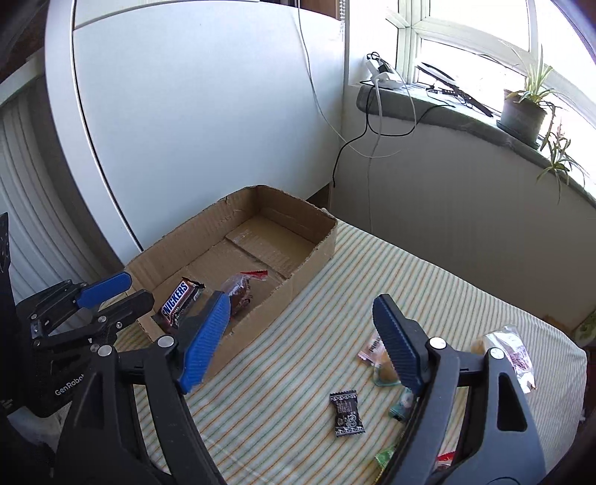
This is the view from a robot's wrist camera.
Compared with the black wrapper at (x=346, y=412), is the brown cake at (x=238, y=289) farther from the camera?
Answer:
yes
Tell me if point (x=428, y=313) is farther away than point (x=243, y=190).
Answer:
no
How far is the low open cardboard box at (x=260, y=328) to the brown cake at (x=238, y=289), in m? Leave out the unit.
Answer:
0.050
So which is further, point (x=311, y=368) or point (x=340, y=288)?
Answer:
point (x=340, y=288)
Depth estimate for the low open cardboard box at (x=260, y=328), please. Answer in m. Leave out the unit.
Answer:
0.235
